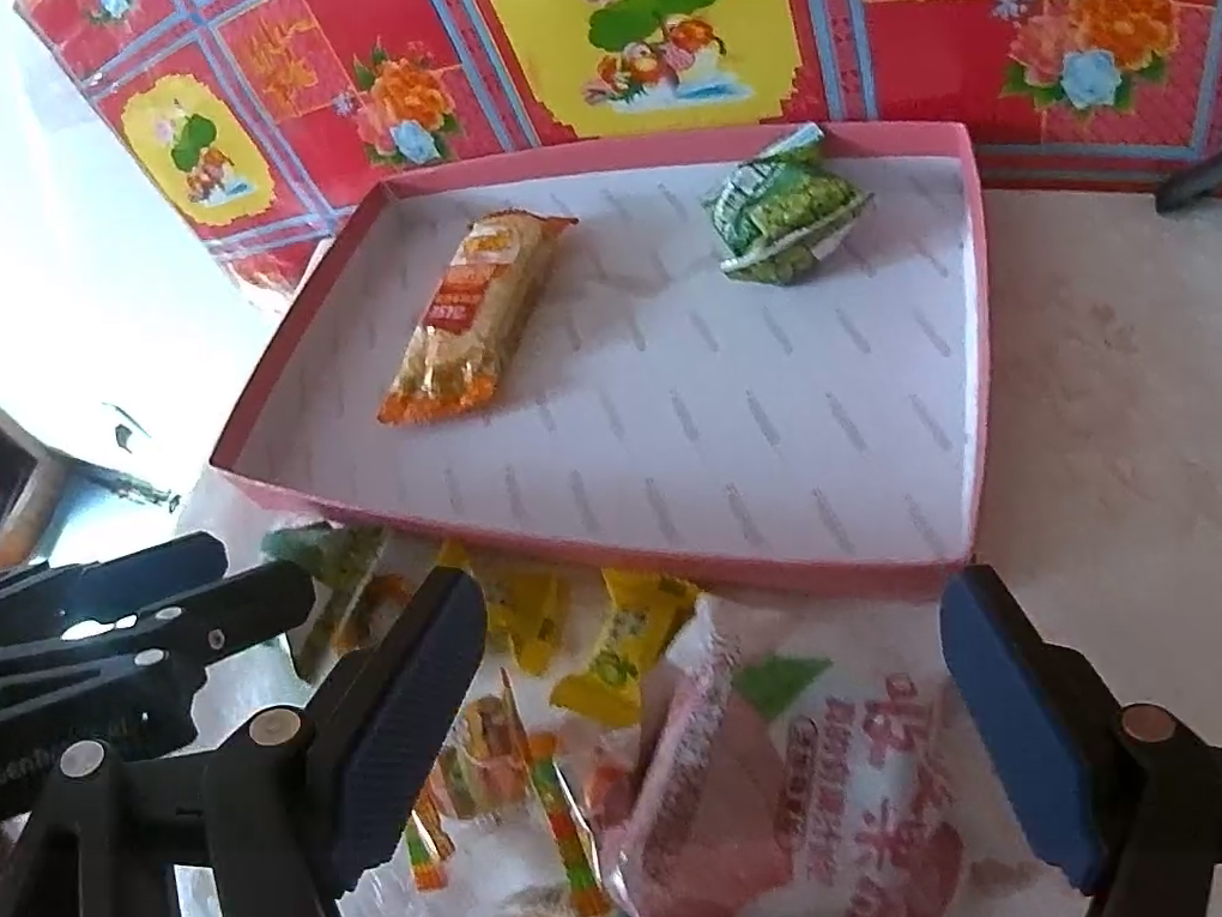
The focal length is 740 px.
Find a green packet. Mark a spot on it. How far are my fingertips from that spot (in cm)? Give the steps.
Where the fingertips would meet: at (725, 580), depth ≈ 12.9 cm
Green packet: at (778, 211), depth ≈ 24.6 cm
Forward = object depth − fingertip depth = 24.6 − 12.9 = 11.7 cm
Right of the fingertips ≈ 1.9 cm
Down from the fingertips ≈ -9.3 cm
Straight-line distance = √(forward² + right² + down²) = √(11.7² + 1.9² + (-9.3)²) = 15.1 cm
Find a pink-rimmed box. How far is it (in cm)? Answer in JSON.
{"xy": [691, 422], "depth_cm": 23.7}
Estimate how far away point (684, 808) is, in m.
0.121
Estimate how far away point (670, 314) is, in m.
0.268
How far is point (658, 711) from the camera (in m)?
0.143
